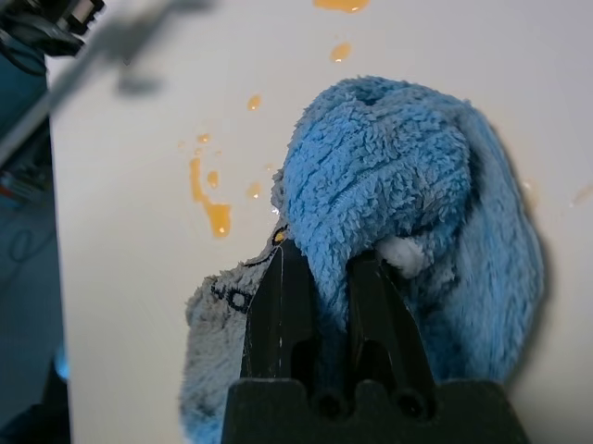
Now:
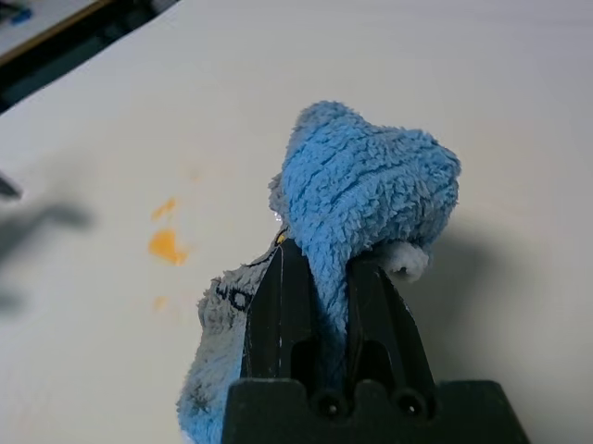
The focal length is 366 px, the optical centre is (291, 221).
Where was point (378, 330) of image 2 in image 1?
on the gripper
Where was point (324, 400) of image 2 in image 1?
on the gripper
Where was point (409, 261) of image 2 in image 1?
moved
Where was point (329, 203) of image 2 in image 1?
moved
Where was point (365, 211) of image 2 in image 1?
moved
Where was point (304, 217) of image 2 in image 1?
moved
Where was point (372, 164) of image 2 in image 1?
moved
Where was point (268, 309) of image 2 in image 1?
on the gripper
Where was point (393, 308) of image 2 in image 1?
on the gripper
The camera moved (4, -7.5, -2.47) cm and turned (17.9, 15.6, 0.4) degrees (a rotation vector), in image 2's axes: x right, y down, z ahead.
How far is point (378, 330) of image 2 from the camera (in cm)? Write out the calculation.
In image 1: it moves with the camera, so can't triangulate
Estimated depth ≈ 8.2 cm
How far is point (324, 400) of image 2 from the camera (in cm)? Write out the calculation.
In image 1: it moves with the camera, so can't triangulate
Estimated depth ≈ 6.7 cm
